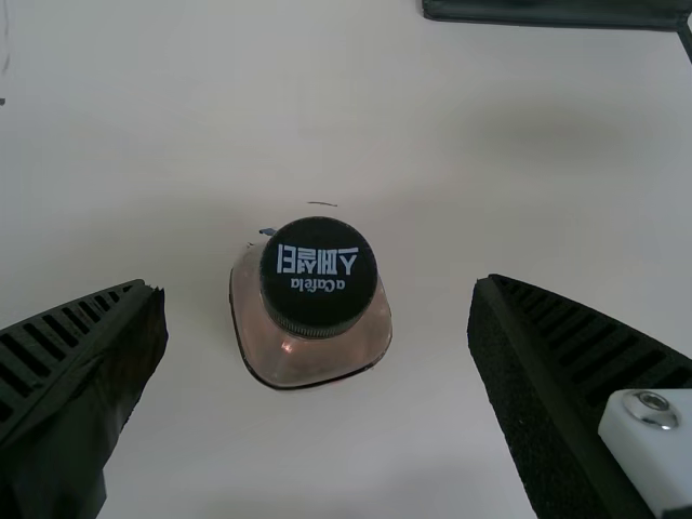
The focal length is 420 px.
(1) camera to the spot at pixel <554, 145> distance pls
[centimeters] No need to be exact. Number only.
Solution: 38
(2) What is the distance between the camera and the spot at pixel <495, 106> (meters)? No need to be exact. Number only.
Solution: 0.39
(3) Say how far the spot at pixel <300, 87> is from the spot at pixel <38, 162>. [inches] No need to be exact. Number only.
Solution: 8
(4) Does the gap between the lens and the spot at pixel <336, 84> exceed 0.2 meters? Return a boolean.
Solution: True
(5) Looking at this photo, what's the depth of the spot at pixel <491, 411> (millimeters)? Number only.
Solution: 293
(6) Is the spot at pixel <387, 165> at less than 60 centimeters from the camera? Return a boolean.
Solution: True
